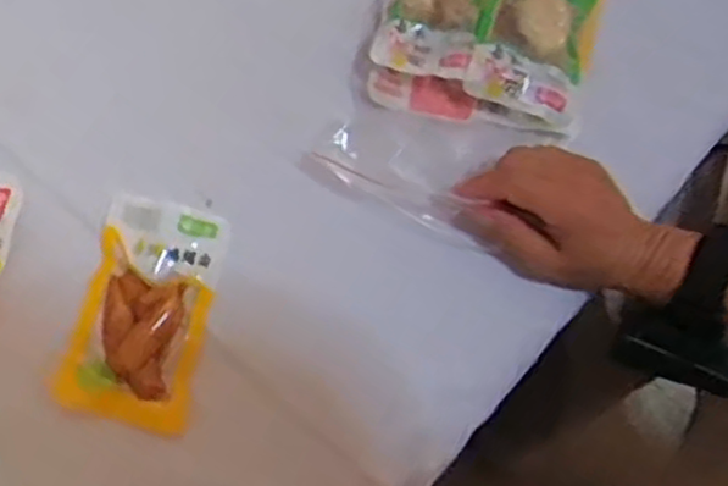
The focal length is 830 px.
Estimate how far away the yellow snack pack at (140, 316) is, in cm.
51.8
